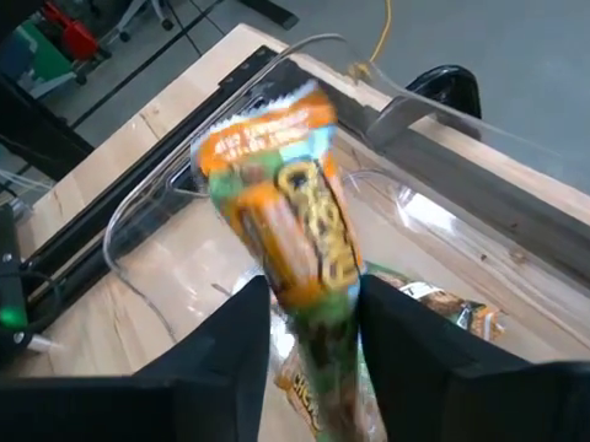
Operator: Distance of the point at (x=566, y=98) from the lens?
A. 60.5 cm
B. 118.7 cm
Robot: B
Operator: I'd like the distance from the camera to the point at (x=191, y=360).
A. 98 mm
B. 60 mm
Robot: B
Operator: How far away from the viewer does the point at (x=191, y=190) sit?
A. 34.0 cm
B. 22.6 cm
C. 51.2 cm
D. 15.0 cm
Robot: A
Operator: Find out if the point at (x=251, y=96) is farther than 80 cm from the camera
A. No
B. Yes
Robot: A
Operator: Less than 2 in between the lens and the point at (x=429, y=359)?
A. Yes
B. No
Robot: B
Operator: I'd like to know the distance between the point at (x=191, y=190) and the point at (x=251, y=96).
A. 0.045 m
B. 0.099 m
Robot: B
